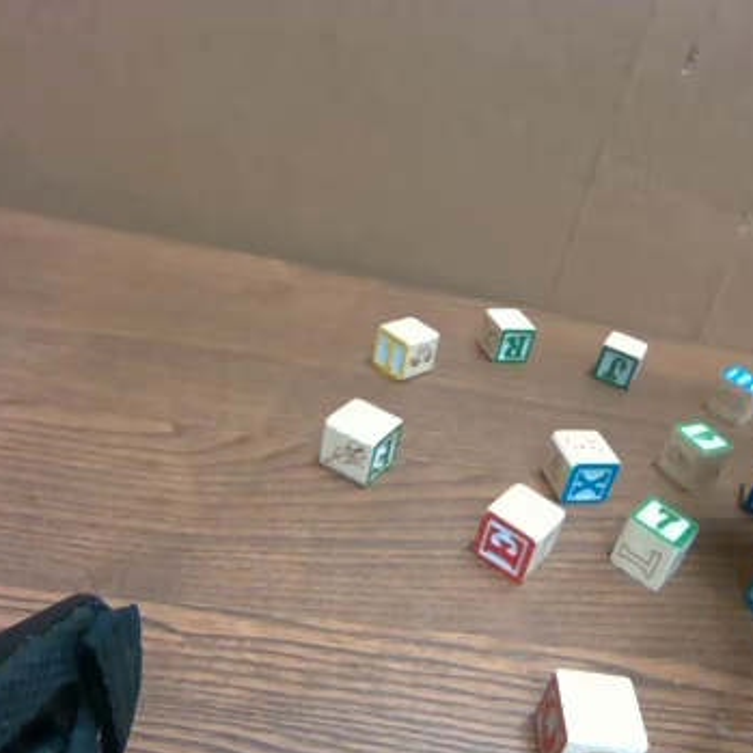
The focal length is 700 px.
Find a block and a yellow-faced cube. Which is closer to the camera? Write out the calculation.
Block: at (590, 723), depth ≈ 24.7 cm
Yellow-faced cube: at (406, 337), depth ≈ 46.1 cm
Compare the depths: 24.7 < 46.1
Answer: block
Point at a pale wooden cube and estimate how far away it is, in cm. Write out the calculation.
Position in the image: (523, 521)
Edge pixels: (495, 565), (540, 497)
Size in pixels = √((540 − 495)² + (565 − 497)²) = 82 px
Actual size ≈ 4.0 cm
Depth = focal length × actual size / size in pixels = 700 × 4.0 / 82 = 34.1 cm
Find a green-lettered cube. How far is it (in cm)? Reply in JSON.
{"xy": [508, 333], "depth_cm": 51.3}
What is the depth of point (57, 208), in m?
0.592
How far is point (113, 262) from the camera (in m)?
0.522
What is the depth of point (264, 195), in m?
0.586
